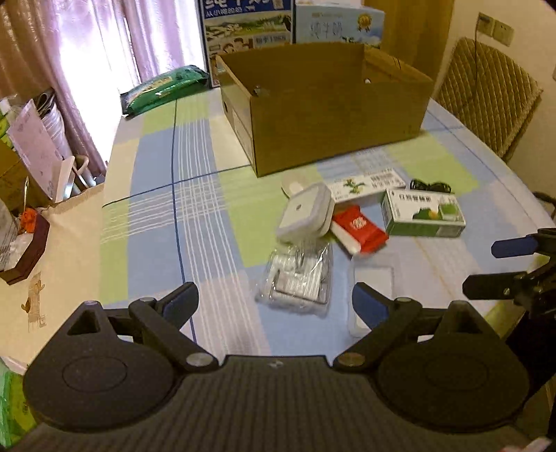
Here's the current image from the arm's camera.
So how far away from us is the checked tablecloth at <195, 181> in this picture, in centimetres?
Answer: Maybe 37.6 cm.
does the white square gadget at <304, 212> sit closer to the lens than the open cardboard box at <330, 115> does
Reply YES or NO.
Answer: YES
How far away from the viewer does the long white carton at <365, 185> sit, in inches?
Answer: About 12.9 in.
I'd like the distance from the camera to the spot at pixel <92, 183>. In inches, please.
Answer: About 52.0 in from the camera.
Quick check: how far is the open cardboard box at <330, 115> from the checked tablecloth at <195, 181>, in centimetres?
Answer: About 22.0 cm apart.
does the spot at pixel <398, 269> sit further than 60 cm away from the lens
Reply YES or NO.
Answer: NO
